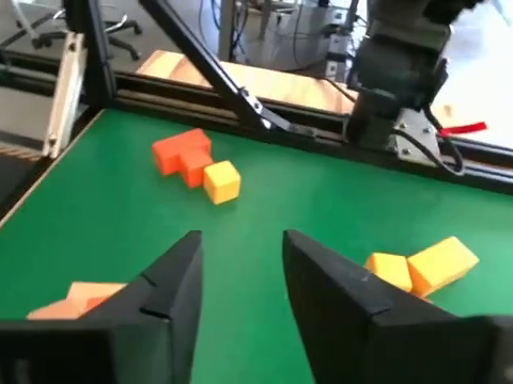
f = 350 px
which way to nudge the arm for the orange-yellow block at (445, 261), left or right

right

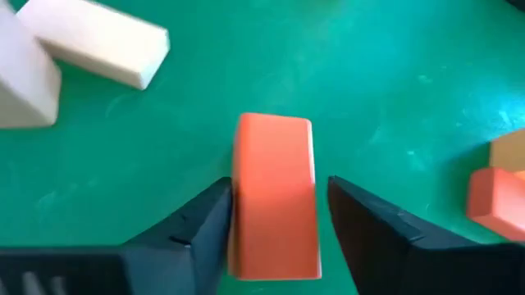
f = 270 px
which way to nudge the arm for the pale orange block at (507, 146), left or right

right

